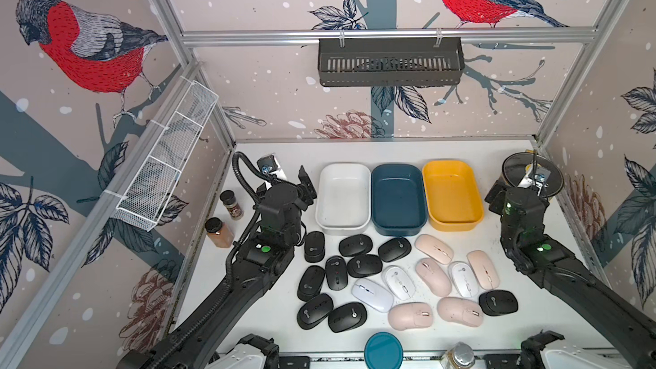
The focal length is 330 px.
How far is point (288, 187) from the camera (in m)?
0.60
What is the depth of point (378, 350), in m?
0.71
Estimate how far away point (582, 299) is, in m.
0.51
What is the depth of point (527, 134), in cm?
127.9
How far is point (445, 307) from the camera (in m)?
0.83
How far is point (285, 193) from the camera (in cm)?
59.1
